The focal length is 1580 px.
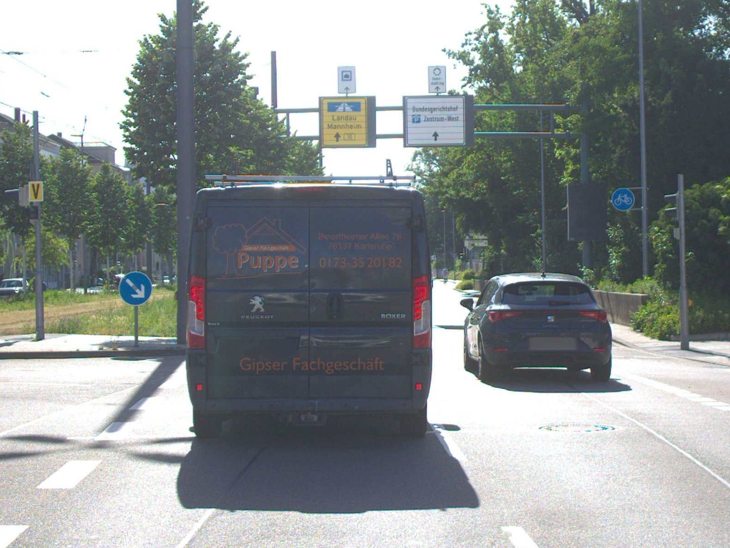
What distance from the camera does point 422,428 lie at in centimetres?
1310

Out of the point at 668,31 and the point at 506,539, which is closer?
the point at 506,539

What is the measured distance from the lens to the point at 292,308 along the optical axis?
12.4 meters

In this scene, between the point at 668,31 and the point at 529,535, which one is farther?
the point at 668,31

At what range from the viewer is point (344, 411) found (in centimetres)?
1239

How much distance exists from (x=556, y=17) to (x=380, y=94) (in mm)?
27668

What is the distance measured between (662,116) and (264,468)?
112ft

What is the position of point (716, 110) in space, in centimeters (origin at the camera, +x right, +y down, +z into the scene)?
(929, -428, 4148)

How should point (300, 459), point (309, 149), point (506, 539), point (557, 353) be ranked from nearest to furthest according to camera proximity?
point (506, 539)
point (300, 459)
point (557, 353)
point (309, 149)

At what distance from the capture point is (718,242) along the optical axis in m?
36.3

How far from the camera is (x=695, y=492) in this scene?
34.1 ft

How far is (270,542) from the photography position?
8.64m

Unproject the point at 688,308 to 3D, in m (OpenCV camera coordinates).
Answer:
(7.18, 0.77, 34.93)

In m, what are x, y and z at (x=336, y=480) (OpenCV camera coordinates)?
(-0.20, 1.43, 10.98)

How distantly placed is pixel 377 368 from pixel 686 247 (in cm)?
2555

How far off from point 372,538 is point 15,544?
6.40 ft

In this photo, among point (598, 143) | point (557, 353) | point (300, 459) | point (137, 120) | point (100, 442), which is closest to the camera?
point (300, 459)

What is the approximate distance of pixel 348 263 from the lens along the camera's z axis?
12496mm

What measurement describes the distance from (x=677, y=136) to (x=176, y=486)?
33.2m

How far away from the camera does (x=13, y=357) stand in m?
24.9

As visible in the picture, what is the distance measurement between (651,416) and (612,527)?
6.50 metres

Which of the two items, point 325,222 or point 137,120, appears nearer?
point 325,222

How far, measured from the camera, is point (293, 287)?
1248 centimetres
